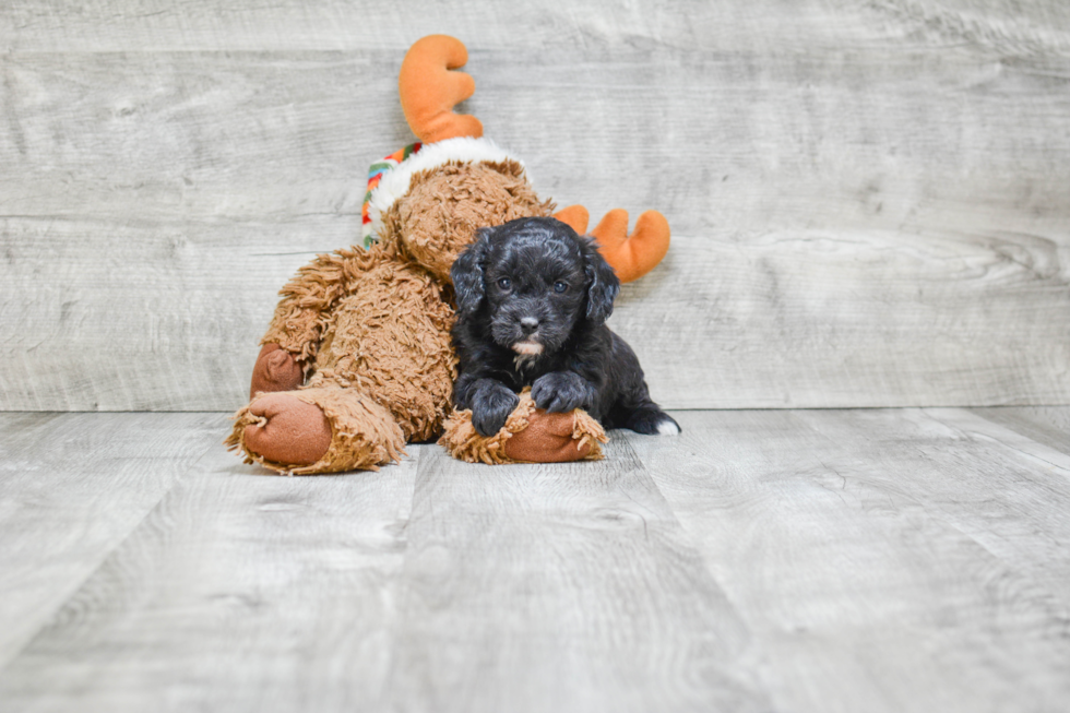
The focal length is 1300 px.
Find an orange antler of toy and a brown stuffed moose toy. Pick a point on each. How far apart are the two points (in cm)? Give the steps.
Orange antler of toy: at (437, 90), depth ~ 117.5 cm
Brown stuffed moose toy: at (403, 310), depth ~ 111.8 cm
Difference across the image ~ 20.3 cm
Depth difference = 117.5 - 111.8 = 5.7 cm
Distance = sqrt(difference across the image**2 + depth difference**2) = sqrt(20.3**2 + 5.7**2) = 21.1 cm
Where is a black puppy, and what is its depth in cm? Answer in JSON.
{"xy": [544, 331], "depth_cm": 102.2}
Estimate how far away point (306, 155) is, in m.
1.25
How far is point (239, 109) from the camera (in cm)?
124.3
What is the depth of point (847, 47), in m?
1.28
